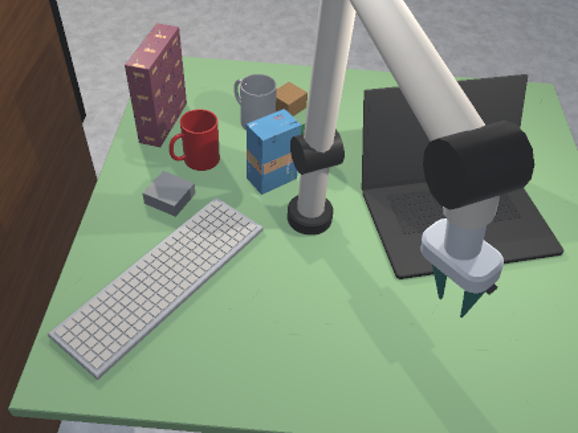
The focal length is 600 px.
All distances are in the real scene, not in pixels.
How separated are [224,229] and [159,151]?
0.974 ft

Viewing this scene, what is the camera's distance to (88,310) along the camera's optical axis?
107.6cm

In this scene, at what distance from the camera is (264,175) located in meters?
1.27

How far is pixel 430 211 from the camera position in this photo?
1.28m

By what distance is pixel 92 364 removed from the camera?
100.6cm

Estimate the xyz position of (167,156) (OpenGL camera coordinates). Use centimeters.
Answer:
(-27.7, 13.6, -137.8)

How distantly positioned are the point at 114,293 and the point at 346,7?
0.64 m

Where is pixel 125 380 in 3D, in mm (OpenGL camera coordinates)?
(-275, -276, -1008)

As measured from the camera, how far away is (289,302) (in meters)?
1.13

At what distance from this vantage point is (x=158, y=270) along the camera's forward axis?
114.5cm

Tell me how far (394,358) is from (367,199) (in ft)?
1.23

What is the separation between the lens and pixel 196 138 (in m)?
1.28

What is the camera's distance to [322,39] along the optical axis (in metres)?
0.92

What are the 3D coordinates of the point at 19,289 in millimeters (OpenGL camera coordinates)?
(-679, -184, -1509)

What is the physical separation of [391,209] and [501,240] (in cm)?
23.0

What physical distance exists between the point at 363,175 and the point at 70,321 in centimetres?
65.7

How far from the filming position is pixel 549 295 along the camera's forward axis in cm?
116.7
